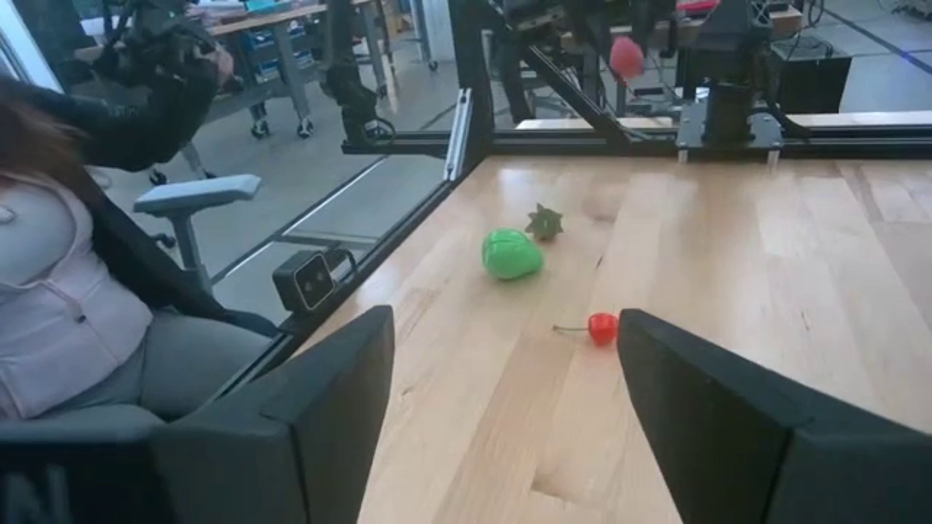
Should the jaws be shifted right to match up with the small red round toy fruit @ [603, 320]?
yes

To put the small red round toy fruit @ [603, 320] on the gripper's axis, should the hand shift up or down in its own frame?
It's down.

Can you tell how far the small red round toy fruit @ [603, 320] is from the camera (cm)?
I'd say 36.5 centimetres.

